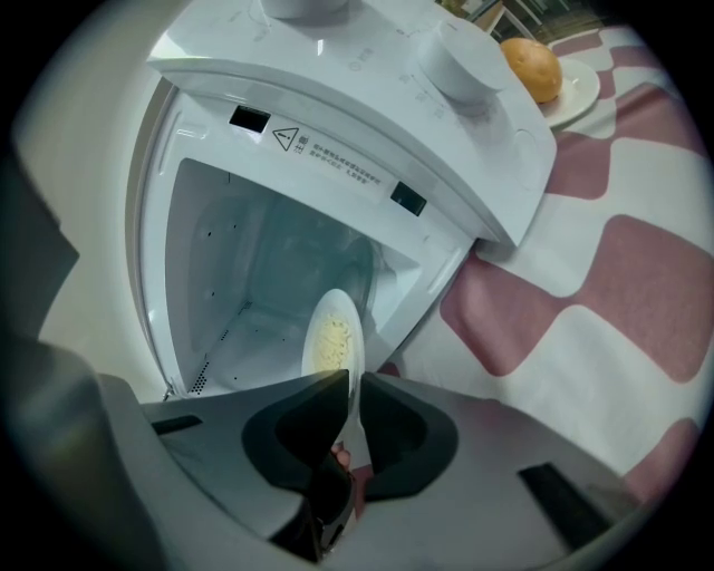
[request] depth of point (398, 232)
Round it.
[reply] Somewhere near 11 centimeters.
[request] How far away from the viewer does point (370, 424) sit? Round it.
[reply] Approximately 9 centimeters.
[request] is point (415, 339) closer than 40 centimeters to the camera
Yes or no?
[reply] Yes.
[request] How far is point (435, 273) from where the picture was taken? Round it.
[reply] Roughly 13 centimeters.
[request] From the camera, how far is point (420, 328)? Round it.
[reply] The camera is 16 centimeters from point (420, 328).
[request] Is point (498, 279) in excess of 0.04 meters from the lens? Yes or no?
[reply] Yes.
